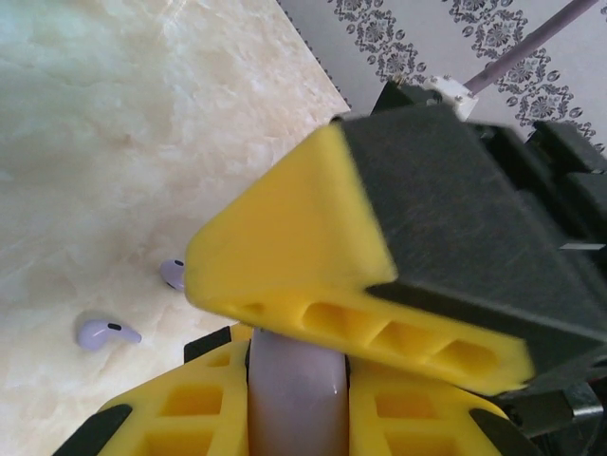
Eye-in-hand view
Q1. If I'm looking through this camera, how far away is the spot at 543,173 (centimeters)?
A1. That's 8.9 centimeters.

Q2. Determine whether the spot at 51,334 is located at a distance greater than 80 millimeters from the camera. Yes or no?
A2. yes

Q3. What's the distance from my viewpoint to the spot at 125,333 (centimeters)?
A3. About 20.2 centimeters.

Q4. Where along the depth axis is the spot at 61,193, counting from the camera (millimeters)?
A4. It's about 221 millimeters away.

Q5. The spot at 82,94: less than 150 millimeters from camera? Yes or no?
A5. no

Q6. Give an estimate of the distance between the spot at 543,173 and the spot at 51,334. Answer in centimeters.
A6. My estimate is 21.9 centimeters.

